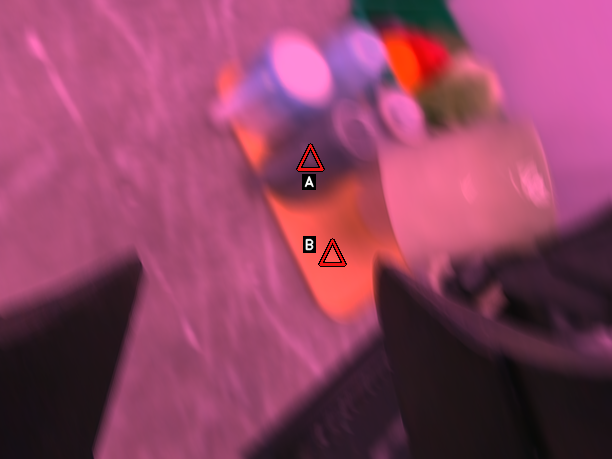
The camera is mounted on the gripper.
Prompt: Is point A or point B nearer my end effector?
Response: point A

